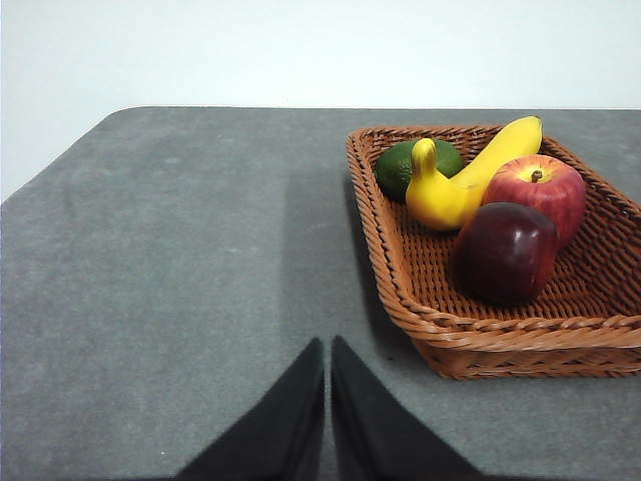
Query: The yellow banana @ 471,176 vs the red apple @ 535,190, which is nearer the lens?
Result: Closer: the red apple
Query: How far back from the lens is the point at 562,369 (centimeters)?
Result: It's 25.5 cm away.
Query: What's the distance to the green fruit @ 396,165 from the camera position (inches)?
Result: Its depth is about 15.9 in.
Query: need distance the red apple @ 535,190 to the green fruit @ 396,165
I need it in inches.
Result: They're about 5.0 in apart.
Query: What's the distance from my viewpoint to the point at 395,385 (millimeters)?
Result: 260 mm, roughly.
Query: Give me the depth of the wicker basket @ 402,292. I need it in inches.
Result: Close to 9.0 in.
